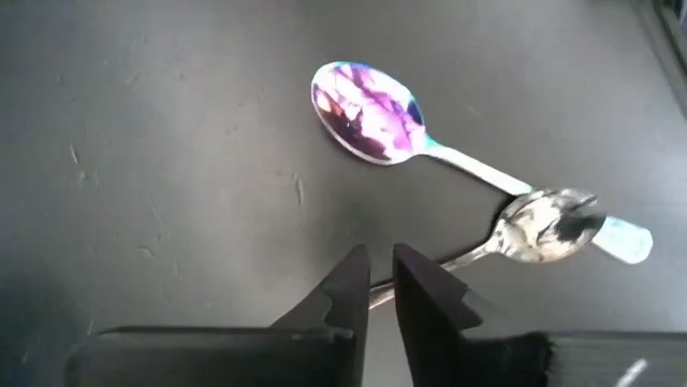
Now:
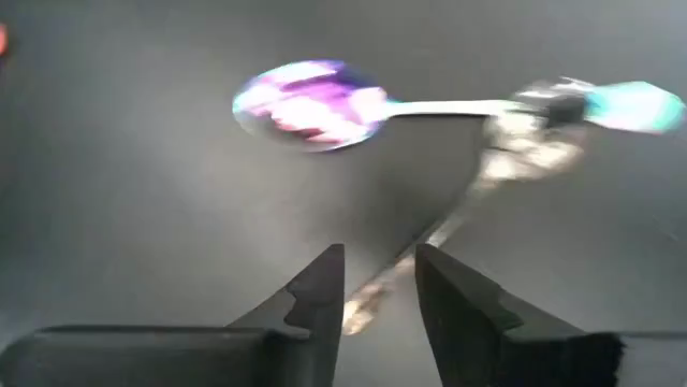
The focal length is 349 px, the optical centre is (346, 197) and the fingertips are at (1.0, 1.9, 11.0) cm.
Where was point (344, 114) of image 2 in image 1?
[394, 136]
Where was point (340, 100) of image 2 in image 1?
[398, 123]
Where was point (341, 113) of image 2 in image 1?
[393, 135]
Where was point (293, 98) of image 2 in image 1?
[370, 105]
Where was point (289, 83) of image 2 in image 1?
[374, 90]
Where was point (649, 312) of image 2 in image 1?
out of view
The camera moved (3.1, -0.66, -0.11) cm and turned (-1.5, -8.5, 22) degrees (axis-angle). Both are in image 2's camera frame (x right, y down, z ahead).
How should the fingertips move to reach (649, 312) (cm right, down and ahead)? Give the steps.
In image 1: out of view, so can't triangulate
Depth by eye: about 17.4 cm
Right of the camera: about 15.4 cm
Down from the camera: about 5.8 cm
Offset = (right, down, depth) - fingertips = (15.4, 5.8, 17.4) - (1.0, 1.9, 11.0) = (14.4, 3.9, 6.4) cm
Between the fingers? no
